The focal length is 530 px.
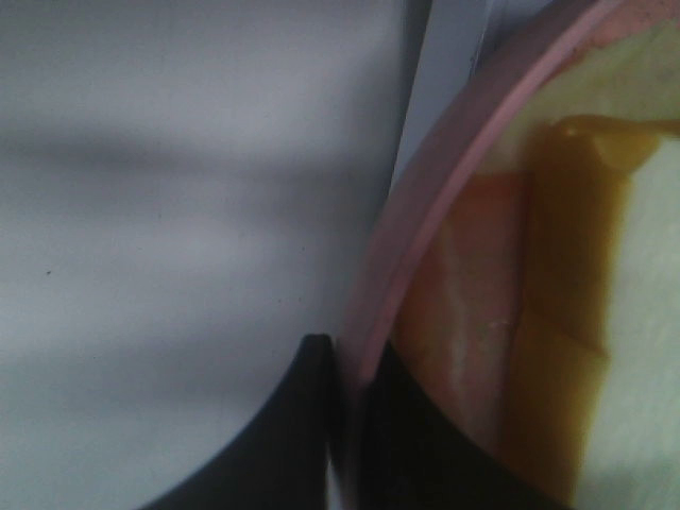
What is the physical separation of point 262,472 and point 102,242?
0.136m

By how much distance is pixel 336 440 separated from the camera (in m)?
0.101

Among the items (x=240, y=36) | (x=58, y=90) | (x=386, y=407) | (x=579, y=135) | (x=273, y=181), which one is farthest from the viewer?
(x=273, y=181)

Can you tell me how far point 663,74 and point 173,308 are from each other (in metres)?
0.167

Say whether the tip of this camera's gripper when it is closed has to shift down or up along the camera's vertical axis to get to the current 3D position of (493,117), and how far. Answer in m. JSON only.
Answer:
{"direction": "up", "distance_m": 0.049}

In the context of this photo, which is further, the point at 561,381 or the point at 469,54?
the point at 469,54

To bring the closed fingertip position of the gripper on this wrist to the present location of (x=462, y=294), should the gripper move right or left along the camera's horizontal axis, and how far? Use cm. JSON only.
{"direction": "right", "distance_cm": 2.8}

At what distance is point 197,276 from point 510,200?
125mm

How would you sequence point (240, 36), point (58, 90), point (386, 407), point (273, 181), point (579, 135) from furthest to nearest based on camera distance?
1. point (273, 181)
2. point (240, 36)
3. point (58, 90)
4. point (579, 135)
5. point (386, 407)

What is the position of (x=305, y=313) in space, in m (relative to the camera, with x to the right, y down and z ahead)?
(-0.015, 0.034, 0.227)

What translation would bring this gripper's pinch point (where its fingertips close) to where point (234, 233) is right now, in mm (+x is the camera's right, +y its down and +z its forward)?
(-41, -32, 81)

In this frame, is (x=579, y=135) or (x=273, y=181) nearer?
(x=579, y=135)

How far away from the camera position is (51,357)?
18.2cm

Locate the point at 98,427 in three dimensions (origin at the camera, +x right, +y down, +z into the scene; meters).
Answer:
(-0.089, 0.071, 0.197)

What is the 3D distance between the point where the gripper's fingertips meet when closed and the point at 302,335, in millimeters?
111

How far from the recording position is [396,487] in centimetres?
6.4

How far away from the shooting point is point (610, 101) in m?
0.110

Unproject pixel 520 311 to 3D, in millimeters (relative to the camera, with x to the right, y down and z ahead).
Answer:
(42, 18, 124)

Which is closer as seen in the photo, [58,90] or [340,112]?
[58,90]

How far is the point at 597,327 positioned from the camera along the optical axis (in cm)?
11.0

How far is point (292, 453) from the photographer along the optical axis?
0.072 m

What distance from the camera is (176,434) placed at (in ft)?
0.701

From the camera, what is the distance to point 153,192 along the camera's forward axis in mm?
183

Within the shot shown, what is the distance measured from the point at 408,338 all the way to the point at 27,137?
0.422 feet

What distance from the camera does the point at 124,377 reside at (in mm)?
196

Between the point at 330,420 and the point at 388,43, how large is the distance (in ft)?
0.521
